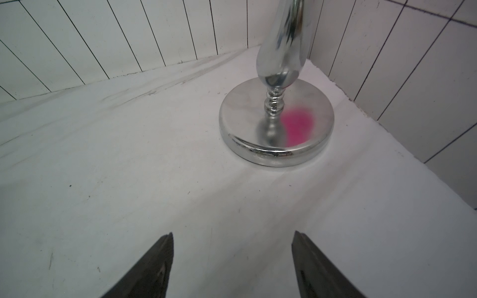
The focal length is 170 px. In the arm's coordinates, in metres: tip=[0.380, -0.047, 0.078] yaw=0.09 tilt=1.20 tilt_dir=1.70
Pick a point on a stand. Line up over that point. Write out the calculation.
Stand: pixel (275, 144)
Spot straight below the gripper: (238, 266)
Offset right in the picture ≈ 0.045 m
Offset up in the picture ≈ 0.104 m
Picture right, in the arm's axes = (cos(yaw), sin(yaw)) = (cos(0.09), sin(0.09)) = (0.996, 0.090)
Picture up, in the arm's axes = (-sin(yaw), cos(yaw)) = (-0.090, 0.996)
Move = offset right · picture right + offset up · picture up = 0.045 · (0.996, 0.090) + 0.104 · (-0.090, 0.996) = (0.035, 0.108) m
Target = tip + move = (0.380, -0.047) + (0.035, 0.108) = (0.415, 0.061) m
Length of the move = √(0.035² + 0.108²) = 0.114 m
Lined up before moving (within 0.02 m)? 0.114 ≥ 0.02, so no
